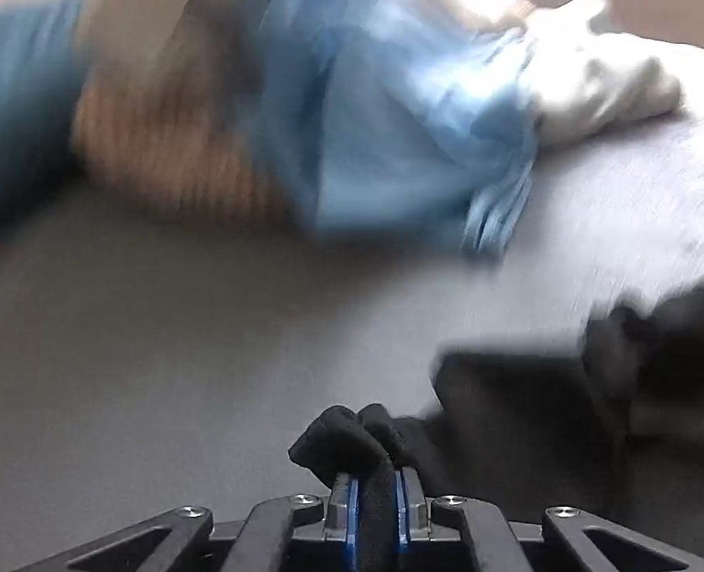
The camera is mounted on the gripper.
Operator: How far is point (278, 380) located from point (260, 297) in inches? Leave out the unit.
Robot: 2.5
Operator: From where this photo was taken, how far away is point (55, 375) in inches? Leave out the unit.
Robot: 10.3
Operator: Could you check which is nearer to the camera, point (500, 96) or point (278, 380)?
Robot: point (278, 380)
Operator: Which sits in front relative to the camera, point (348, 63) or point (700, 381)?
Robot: point (700, 381)
